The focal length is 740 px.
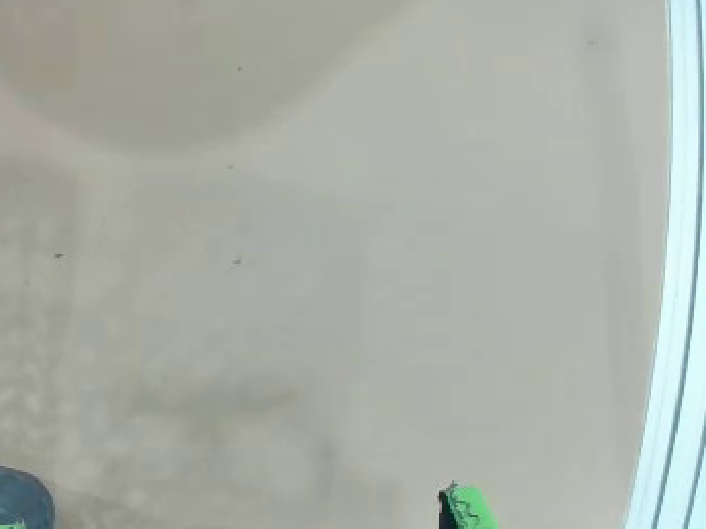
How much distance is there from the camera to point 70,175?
32.0 centimetres

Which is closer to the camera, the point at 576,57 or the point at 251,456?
the point at 251,456

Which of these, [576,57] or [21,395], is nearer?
[21,395]

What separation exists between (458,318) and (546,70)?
0.421 ft

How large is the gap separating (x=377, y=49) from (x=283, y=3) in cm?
4.9

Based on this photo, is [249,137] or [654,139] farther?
[654,139]

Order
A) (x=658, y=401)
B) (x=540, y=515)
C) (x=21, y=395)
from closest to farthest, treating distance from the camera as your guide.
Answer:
(x=21, y=395), (x=540, y=515), (x=658, y=401)

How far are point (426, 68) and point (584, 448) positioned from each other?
7.76 inches

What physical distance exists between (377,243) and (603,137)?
0.126 metres

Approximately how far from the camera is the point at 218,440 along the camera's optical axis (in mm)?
324

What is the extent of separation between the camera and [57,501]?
0.314m

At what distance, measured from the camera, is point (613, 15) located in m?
0.352

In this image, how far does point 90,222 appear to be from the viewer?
0.320 m

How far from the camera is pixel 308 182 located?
33.2cm

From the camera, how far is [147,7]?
0.326 m

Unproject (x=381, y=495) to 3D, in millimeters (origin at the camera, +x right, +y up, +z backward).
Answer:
(15, -107, -331)

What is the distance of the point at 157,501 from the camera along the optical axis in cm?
32.0

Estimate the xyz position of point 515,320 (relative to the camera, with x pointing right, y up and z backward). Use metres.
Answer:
(0.077, -0.026, -0.341)

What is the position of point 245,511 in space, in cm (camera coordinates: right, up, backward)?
(-4.8, -11.4, -32.4)

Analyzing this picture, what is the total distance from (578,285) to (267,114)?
0.549ft

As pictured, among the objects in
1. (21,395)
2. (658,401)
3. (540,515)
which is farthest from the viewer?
(658,401)

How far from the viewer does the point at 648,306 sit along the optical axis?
349mm

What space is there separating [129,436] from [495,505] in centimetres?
17.6
